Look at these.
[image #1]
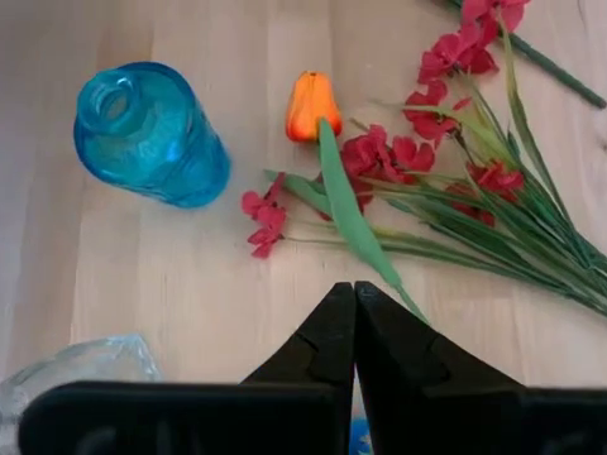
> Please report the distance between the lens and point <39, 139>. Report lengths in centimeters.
32.5
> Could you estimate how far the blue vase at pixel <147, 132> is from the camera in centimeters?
20.4
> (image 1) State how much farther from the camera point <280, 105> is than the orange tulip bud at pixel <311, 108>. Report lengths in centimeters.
4.6
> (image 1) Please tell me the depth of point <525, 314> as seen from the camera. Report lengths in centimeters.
23.1
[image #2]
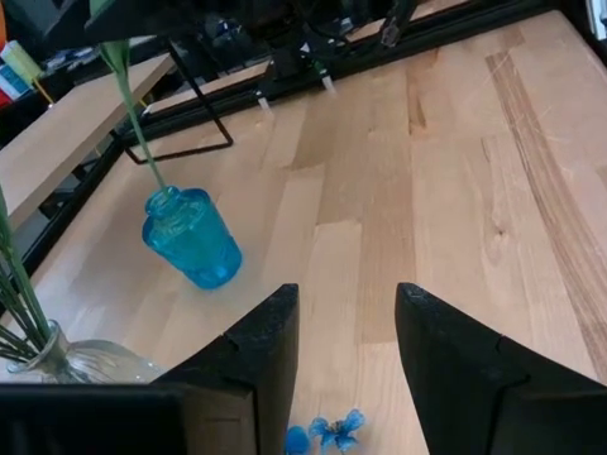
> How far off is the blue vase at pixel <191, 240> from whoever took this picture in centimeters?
35.5
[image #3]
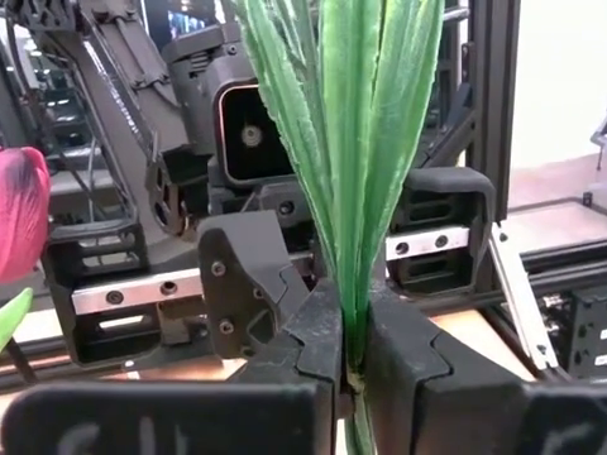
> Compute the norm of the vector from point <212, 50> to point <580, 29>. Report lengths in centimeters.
303.2
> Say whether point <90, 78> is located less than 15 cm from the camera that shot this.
No.
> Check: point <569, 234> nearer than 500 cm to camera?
Yes.
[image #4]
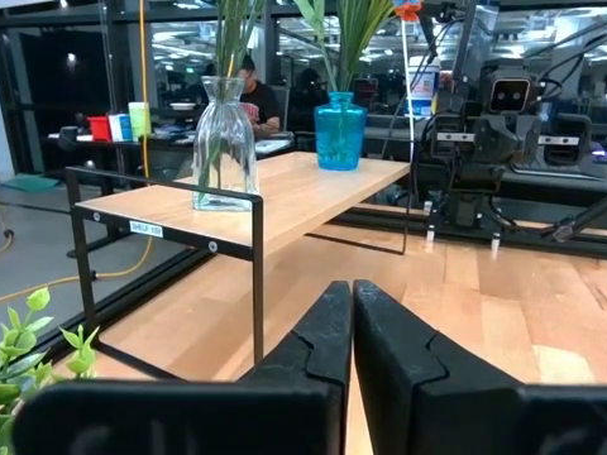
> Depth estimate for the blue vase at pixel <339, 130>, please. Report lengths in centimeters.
53.3
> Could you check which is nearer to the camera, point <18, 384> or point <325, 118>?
point <18, 384>
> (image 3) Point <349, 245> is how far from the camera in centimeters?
9.2
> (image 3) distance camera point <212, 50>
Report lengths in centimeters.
21.2
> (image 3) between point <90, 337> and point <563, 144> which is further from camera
point <563, 144>
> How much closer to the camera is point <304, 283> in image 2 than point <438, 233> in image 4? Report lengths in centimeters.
38.0
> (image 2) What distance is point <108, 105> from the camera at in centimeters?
45.4
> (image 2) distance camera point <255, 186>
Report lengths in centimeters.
50.0
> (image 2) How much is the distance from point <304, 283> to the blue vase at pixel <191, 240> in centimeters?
10.5
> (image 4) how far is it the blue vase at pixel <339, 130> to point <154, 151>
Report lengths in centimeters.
195.7
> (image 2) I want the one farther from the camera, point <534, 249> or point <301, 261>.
point <301, 261>
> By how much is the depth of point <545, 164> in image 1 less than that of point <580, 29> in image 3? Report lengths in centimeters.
220.9
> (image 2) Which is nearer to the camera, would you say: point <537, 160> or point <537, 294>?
point <537, 294>
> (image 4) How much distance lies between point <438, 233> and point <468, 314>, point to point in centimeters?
26.6
